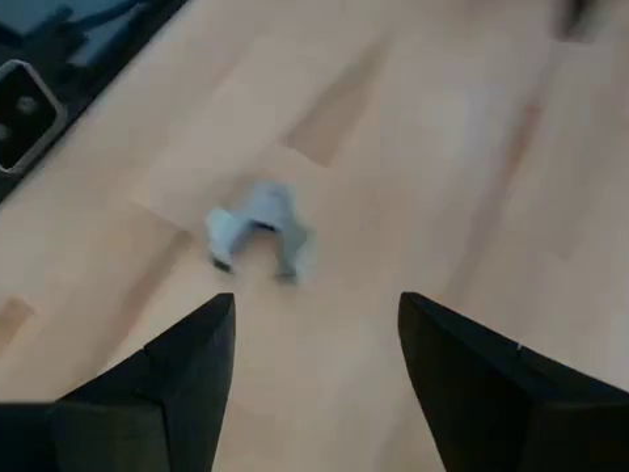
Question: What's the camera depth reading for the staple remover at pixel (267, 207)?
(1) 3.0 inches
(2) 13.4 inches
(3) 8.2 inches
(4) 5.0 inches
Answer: 3

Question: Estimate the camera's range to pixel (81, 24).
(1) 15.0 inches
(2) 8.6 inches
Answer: 2

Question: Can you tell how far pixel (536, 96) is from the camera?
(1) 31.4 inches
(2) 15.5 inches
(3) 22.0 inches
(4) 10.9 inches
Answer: 4

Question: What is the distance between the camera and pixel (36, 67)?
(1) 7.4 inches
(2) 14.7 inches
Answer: 1

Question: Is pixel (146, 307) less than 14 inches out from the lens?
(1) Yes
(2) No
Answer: 1

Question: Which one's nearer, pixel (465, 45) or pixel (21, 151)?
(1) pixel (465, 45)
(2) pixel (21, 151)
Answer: 2

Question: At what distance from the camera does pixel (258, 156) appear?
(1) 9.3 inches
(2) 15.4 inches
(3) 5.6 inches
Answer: 1

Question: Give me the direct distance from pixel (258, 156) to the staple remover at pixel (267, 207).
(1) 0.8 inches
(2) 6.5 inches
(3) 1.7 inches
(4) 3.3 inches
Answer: 3

